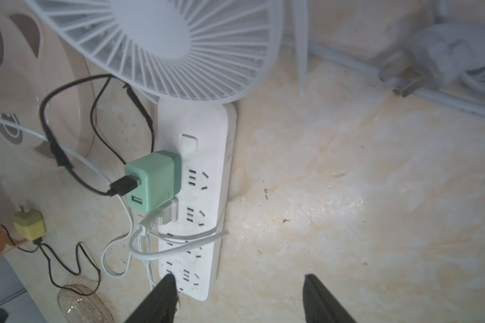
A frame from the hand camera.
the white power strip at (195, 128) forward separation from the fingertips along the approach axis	4.2 in
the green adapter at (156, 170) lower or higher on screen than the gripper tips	higher
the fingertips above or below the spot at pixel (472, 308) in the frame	above
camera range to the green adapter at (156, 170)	6.4 in
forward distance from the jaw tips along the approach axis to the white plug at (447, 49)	2.5 in
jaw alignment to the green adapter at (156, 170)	2.8 in left, 0.4 in up
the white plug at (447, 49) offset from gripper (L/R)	4.5 in right
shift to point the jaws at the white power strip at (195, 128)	1.7 in left, 1.3 in up
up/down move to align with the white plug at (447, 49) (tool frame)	3.6 in up
